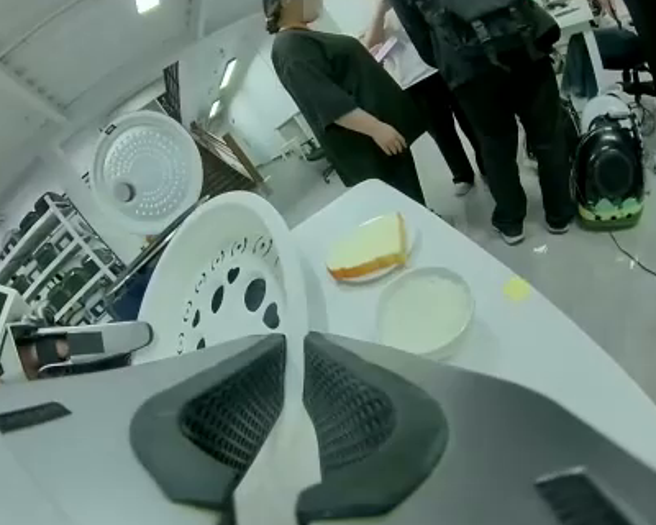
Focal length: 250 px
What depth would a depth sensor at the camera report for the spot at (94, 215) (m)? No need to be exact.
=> Roughly 2.13 m.
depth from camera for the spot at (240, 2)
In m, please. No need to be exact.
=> Looks like 2.05 m.
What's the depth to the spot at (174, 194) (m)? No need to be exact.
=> Roughly 0.45 m from the viewpoint.
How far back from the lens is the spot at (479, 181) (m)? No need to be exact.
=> 1.56 m, roughly.
